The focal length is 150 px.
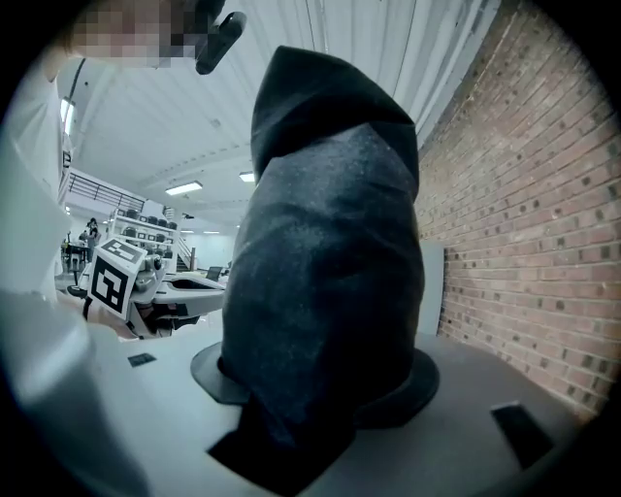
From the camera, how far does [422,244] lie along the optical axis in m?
0.898

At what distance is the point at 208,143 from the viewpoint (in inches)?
64.84

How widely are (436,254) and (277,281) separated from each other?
1232mm

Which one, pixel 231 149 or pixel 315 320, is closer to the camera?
pixel 315 320

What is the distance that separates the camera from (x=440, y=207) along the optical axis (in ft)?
3.230

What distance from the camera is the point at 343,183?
62 millimetres

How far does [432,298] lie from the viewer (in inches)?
33.25

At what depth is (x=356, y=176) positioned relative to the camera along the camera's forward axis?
6.3 centimetres

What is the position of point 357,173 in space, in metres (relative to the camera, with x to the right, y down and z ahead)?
(0.021, -0.035, 0.063)

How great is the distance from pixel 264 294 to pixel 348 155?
0.076 metres

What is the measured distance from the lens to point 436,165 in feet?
3.182

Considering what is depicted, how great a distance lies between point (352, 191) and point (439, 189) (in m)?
1.484

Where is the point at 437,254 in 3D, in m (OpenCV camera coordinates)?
(0.914, 0.062, 0.877)

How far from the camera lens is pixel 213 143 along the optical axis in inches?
65.73

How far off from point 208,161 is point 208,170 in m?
0.448

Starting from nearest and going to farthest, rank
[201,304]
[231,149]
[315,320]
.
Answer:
1. [315,320]
2. [201,304]
3. [231,149]

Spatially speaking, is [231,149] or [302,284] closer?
[302,284]

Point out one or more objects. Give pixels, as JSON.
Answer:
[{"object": "umbrella", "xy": [330, 282]}]
